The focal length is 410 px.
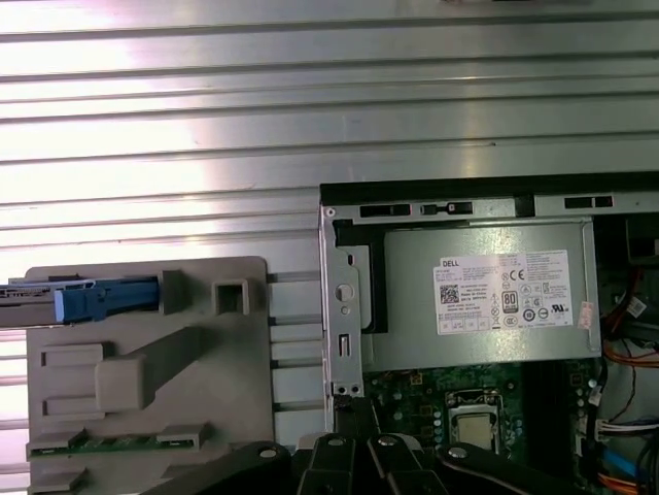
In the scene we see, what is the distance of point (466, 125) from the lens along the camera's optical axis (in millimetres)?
390

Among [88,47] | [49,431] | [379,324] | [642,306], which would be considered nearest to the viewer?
[379,324]

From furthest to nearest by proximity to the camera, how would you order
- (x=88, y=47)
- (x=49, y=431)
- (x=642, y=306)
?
(x=88, y=47)
(x=49, y=431)
(x=642, y=306)

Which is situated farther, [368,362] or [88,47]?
[88,47]

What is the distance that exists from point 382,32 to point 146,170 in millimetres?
260

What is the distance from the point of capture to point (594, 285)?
226mm

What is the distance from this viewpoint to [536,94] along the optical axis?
15.49 inches

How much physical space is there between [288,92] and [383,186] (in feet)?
0.713

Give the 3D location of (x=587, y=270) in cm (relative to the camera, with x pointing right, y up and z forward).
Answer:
(14.5, -1.0, 22.7)

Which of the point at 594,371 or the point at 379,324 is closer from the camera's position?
the point at 379,324

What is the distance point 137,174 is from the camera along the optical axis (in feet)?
1.242

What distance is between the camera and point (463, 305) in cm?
22.4

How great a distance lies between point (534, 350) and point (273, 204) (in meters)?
0.249

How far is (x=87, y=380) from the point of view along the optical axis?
1.184ft

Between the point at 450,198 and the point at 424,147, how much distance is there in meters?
0.188

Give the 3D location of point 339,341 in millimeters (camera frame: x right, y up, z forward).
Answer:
(5, -45, 207)

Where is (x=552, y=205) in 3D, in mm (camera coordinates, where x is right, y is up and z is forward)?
(120, 25, 218)

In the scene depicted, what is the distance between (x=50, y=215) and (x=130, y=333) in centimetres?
13.4

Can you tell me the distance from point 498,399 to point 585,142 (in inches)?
10.22

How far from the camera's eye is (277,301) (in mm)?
378

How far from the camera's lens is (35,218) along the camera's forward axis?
375 mm

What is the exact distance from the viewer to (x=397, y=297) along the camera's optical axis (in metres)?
0.223

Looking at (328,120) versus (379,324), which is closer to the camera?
(379,324)
